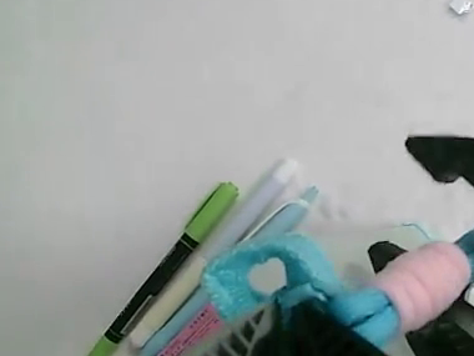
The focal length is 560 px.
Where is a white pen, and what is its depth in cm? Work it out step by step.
Location: (271, 185)
Edges: (131, 342), (292, 160)
Size in pixels = √((292 − 131)² + (342 − 160)²) = 243 px
Actual size ≈ 14.3 cm
Distance from the camera = focal length × actual size / size in pixels = 560 × 14.3 / 243 = 33.0 cm
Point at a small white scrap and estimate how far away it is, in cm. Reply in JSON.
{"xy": [459, 4], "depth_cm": 35.7}
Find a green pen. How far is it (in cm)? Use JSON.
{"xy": [216, 206], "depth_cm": 34.0}
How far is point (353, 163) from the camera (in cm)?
34.4
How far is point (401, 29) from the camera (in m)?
0.36
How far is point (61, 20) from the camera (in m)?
0.40
